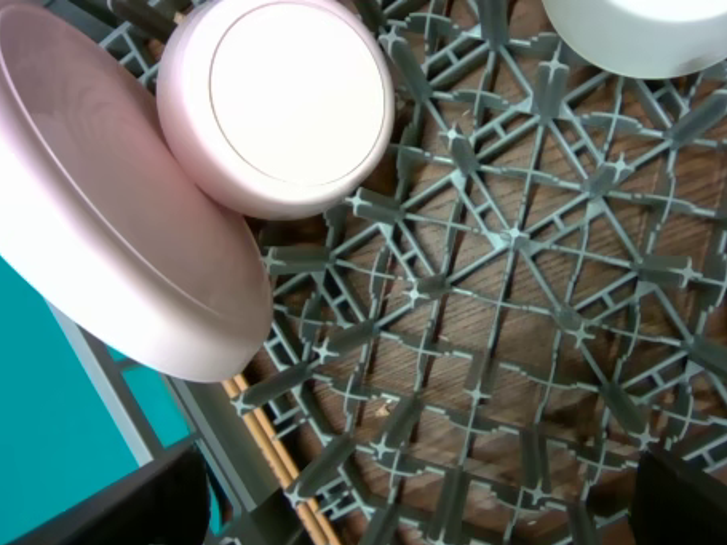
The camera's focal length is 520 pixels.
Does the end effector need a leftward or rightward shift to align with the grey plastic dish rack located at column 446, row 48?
right
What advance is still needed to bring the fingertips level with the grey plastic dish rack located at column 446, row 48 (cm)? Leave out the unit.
26.0
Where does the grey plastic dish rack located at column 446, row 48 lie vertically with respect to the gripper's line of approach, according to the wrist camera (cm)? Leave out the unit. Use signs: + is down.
-7.2
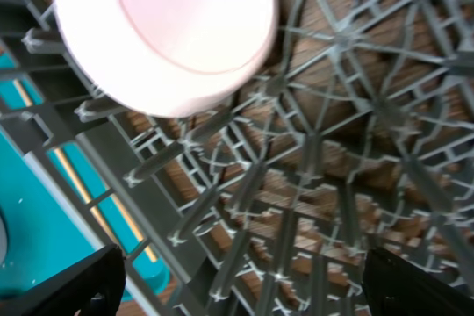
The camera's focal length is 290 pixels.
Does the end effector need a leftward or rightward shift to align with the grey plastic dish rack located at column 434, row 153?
right
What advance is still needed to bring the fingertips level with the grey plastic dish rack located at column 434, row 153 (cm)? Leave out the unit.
12.0
